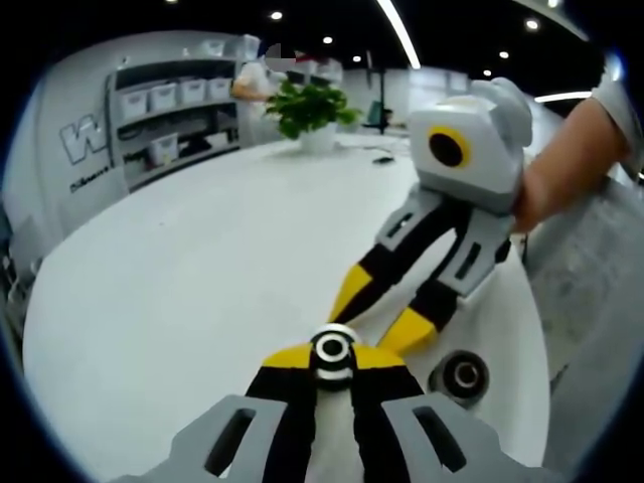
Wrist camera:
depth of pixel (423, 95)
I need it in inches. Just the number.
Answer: 143.6
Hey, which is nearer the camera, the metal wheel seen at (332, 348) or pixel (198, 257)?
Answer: metal wheel seen at (332, 348)
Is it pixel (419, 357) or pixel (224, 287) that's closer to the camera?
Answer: pixel (419, 357)
